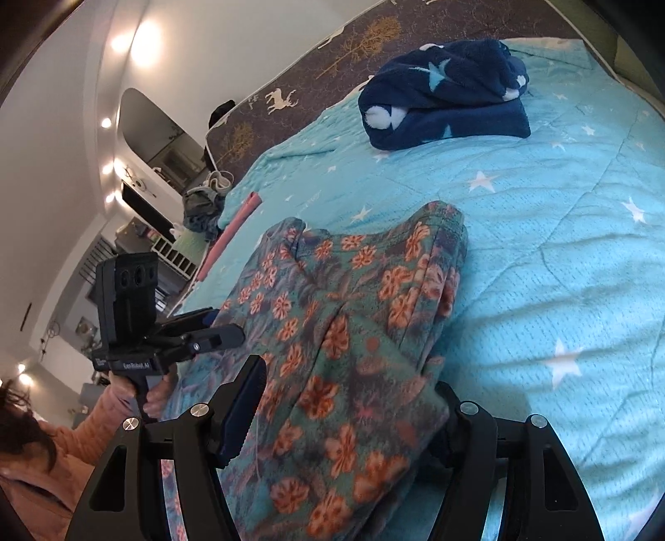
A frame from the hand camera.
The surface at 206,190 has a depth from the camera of 4.0 feet.
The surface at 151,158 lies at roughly 8.2 feet from the camera.
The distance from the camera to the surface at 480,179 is 0.5 feet.
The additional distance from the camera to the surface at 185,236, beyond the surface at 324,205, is 3.3 feet.
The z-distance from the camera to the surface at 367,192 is 0.8 feet.
